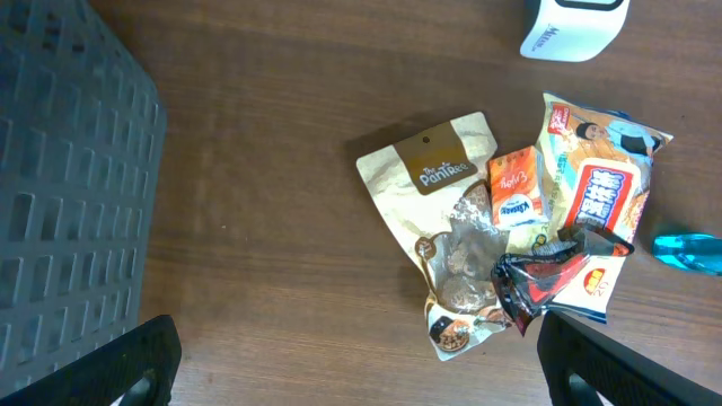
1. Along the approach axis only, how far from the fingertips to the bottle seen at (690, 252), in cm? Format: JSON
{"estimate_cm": 23.9}
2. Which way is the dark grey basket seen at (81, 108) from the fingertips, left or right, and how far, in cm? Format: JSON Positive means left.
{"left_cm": 19.4}
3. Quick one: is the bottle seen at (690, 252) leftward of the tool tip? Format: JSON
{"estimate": false}
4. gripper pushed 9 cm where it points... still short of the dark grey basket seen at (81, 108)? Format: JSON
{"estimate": true}
